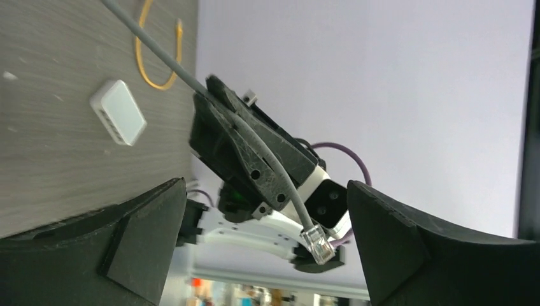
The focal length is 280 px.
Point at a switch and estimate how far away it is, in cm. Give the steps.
Location: (118, 111)
Edges: (102, 86), (138, 139)
Apparent size = sqrt((138 - 102)^2 + (139 - 86)^2) = 64 px
Real size: about 11.2 cm
Distance from the camera = focal length * real size / apparent size = 280 * 11.2 / 64 = 49.0 cm
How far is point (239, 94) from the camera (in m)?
0.836
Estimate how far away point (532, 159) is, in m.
0.752
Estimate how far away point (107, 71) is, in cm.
47.3
